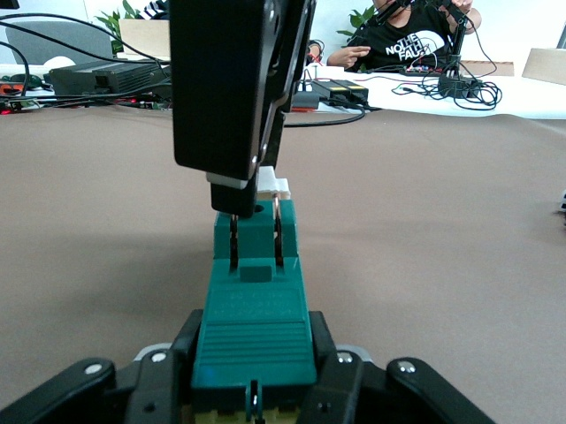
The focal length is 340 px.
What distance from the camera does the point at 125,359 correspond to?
0.504 ft

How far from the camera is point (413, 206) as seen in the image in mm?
291

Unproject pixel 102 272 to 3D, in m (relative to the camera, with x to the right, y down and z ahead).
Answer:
(-0.111, 0.034, 0.206)

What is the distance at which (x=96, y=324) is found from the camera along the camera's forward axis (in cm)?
17.1

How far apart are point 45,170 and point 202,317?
11.66 inches

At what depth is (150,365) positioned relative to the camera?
0.11m

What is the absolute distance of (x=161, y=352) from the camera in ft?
0.39

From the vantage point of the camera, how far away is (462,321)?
0.581ft

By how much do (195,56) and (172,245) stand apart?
0.15 meters

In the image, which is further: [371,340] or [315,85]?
[315,85]

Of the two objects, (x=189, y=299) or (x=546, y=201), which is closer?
(x=189, y=299)

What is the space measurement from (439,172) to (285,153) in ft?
0.56

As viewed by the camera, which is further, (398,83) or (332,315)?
(398,83)

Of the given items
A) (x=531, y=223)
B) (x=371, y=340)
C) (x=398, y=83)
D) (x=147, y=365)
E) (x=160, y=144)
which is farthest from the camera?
(x=398, y=83)

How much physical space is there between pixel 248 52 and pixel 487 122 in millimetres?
580

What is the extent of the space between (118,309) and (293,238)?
10.0cm

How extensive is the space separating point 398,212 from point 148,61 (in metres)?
0.63

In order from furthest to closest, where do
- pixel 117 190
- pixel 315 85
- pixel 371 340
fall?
pixel 315 85 > pixel 117 190 > pixel 371 340

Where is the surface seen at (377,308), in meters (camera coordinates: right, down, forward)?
(0.049, 0.050, 0.185)

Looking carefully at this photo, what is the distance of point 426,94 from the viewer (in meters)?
0.80

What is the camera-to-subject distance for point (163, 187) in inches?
12.26

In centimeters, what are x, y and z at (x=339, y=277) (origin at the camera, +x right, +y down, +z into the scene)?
(3.2, 3.7, 20.6)

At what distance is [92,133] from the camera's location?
450 millimetres
